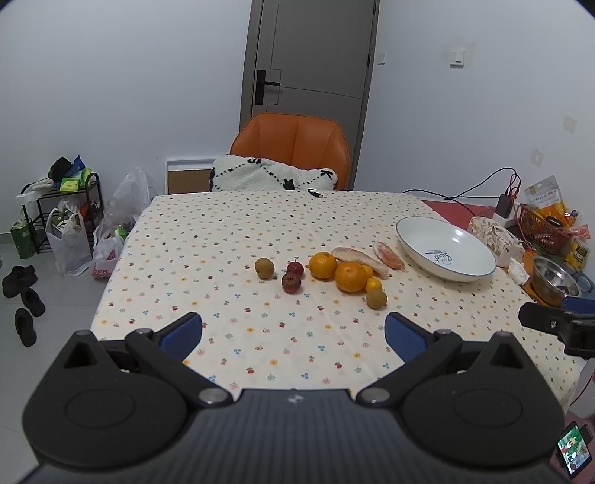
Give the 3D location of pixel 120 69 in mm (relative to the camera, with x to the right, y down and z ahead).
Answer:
(-1085, -1115, 1186)

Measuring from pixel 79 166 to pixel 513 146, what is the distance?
2.338 m

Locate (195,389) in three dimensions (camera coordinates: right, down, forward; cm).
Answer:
(-2.6, 3.6, 6.1)

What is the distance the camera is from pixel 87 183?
4.373ft

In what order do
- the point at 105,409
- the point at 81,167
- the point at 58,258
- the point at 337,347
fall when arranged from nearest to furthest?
the point at 105,409
the point at 337,347
the point at 58,258
the point at 81,167

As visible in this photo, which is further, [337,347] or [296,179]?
[296,179]

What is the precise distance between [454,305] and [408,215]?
12.80 inches

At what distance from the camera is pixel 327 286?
14.59 inches

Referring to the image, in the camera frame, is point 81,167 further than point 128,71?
Yes

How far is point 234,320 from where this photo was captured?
30.0cm

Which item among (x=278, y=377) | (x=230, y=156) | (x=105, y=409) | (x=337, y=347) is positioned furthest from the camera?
(x=230, y=156)

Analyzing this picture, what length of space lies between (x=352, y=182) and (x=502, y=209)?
4.777 feet

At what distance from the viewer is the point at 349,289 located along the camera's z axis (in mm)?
353

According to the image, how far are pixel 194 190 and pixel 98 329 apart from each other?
1.547 m

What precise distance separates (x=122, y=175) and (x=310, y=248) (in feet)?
5.540

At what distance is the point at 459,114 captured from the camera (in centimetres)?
100.3

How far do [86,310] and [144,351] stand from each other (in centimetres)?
153.1

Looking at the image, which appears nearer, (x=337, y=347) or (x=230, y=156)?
(x=337, y=347)

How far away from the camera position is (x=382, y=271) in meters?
0.387

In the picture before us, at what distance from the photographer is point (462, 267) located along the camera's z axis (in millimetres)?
437

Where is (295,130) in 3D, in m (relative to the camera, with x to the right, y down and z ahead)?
(0.002, -0.481, 1.062)

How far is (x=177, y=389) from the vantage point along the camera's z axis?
0.061 m

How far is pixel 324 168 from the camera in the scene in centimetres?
103.1
